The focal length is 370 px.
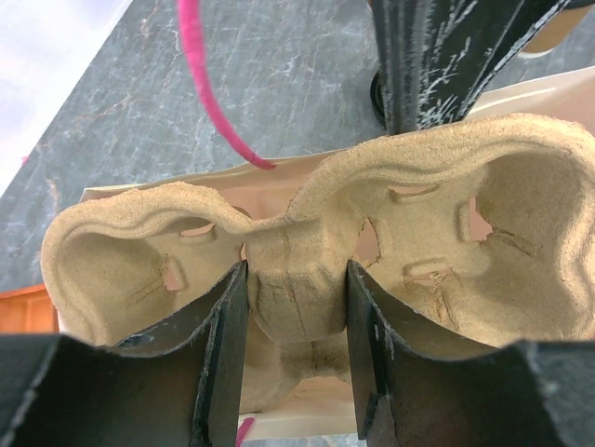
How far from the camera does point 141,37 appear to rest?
1.778ft

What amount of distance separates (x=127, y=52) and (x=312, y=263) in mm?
564

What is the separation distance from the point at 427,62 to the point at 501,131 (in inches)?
1.22

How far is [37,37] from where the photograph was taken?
1.613 feet

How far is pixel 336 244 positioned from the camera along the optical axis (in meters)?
0.130

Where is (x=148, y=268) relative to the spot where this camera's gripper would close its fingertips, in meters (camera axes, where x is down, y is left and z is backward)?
(0.001, 0.068, -0.015)

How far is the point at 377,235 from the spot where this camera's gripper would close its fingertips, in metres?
0.036

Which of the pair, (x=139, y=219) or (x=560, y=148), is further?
(x=139, y=219)

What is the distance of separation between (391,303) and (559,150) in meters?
0.067

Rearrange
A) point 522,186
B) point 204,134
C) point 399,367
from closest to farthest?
point 399,367, point 522,186, point 204,134

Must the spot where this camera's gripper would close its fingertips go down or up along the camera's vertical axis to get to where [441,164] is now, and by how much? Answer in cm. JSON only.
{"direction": "up", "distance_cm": 3.6}

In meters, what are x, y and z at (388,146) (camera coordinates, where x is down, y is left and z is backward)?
(-0.023, -0.025, -0.108)

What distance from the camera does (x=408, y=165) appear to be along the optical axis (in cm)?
10.8

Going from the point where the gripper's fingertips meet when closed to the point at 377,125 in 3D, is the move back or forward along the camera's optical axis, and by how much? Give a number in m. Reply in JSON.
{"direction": "forward", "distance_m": 0.285}

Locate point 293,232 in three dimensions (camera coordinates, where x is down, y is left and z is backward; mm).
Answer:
(3, 3, -125)

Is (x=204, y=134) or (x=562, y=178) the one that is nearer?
(x=562, y=178)

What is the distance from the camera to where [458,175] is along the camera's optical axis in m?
0.112

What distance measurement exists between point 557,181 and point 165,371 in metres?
0.127

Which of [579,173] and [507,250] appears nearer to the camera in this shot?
[579,173]

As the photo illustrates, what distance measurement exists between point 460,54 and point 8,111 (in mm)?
617

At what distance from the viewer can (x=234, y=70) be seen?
49.4cm

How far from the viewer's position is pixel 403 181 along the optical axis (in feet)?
0.373

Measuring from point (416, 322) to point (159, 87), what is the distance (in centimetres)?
53.2

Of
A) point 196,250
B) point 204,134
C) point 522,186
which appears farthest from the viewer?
point 204,134

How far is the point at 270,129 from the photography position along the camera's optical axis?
1.514 ft

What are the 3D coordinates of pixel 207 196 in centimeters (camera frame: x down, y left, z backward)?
(-1.0, 3.3, -12.5)

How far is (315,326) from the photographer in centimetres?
13.4
